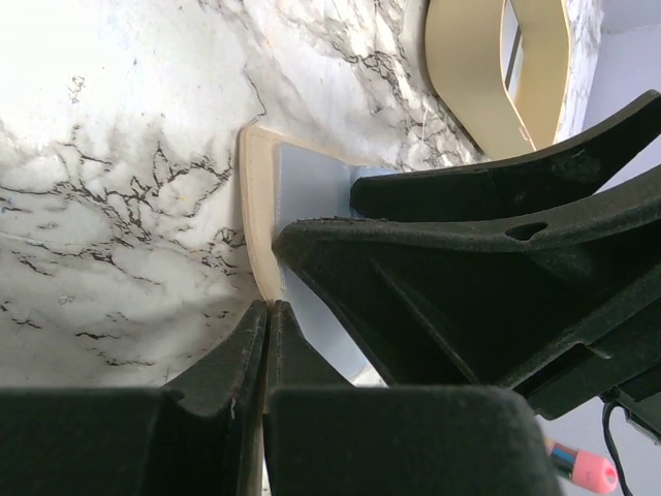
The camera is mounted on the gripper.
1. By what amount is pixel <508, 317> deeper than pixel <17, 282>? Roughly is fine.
about 2 centimeters
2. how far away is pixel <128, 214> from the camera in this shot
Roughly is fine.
about 12 centimeters
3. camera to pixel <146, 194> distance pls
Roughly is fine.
about 13 centimeters
